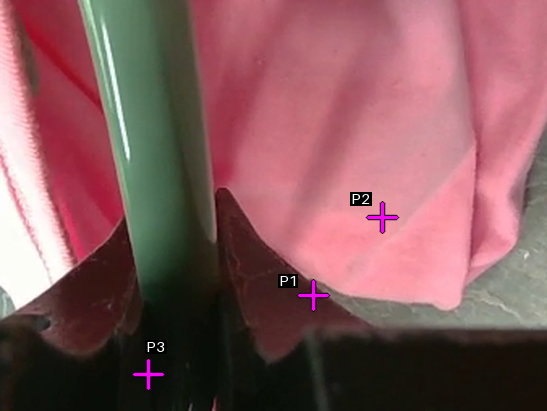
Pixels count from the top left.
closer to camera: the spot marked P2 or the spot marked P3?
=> The spot marked P3.
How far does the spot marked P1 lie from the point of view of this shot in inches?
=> 3.5 inches.
